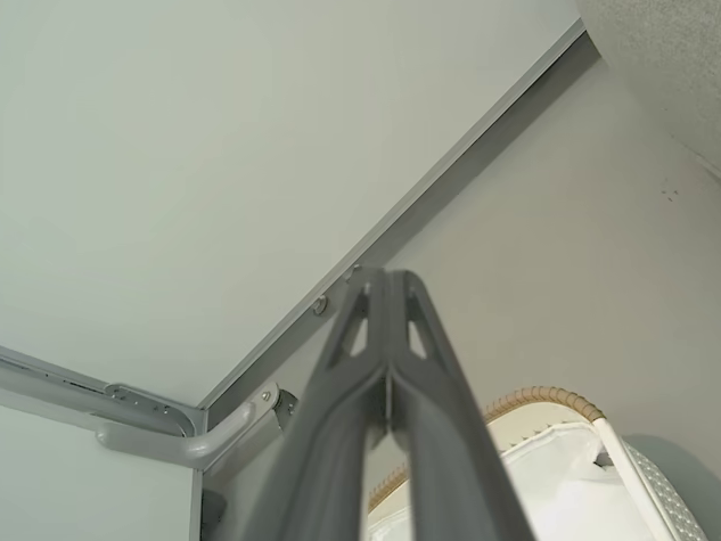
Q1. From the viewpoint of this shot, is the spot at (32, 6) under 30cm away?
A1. No.

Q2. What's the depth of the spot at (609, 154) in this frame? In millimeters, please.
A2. 703mm.

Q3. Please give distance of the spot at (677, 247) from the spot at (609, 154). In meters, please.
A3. 0.179m.

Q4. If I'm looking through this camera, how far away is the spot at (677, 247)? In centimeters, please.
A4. 57.6cm.

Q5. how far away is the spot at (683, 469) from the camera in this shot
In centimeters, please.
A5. 47.7cm.

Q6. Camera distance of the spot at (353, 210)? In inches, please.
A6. 34.1in.

